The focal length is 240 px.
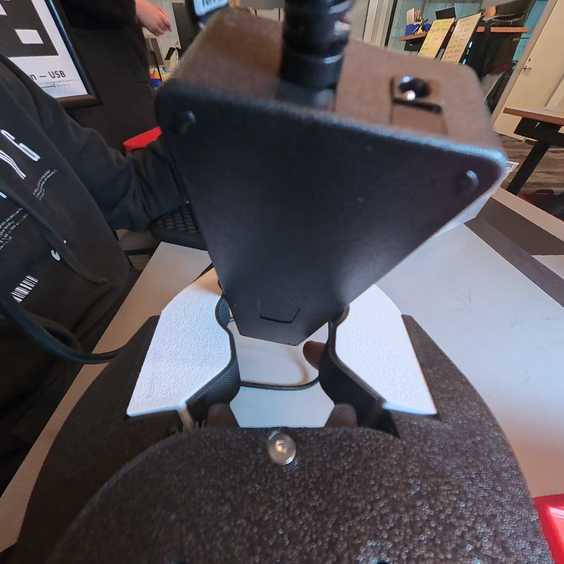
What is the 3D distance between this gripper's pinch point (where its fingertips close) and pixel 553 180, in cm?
403.4

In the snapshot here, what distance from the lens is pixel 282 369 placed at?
23.7 cm

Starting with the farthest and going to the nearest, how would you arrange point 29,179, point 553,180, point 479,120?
point 553,180 > point 29,179 > point 479,120

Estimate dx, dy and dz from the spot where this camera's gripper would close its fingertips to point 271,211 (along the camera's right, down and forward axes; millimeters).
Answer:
(-2, -7, -93)

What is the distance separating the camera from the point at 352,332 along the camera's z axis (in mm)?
83

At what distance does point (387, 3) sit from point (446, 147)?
6533 mm

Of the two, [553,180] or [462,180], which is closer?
[462,180]

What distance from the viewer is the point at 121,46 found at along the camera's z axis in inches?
32.44

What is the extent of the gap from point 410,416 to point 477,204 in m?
0.52

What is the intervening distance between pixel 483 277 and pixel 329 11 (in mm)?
421

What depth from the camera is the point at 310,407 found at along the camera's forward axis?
0.21 meters

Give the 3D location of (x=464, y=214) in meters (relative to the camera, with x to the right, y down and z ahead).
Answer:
(0.338, -0.125, 0.437)

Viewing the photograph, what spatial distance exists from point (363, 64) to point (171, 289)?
12.88 inches

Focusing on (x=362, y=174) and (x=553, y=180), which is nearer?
(x=362, y=174)

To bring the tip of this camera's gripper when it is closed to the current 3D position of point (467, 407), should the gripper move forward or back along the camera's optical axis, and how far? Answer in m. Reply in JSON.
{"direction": "back", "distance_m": 0.083}

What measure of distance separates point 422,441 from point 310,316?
0.06 metres

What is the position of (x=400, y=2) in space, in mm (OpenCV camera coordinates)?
(1795, -4239, 3592)

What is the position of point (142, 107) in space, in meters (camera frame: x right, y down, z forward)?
(-0.560, -0.699, 0.949)

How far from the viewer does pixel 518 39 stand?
2339 millimetres

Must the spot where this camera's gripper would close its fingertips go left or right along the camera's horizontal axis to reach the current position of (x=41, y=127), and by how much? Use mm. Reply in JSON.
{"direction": "left", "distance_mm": 290}

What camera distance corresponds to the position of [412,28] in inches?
113.24

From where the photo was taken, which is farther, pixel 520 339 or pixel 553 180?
pixel 553 180

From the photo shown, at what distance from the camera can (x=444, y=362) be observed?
2.84 inches

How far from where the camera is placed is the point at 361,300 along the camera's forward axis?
0.321 ft

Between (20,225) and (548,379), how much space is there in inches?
21.09

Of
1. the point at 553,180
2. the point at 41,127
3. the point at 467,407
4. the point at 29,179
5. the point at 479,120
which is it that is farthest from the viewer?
the point at 553,180

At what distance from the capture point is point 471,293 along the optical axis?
1.042ft
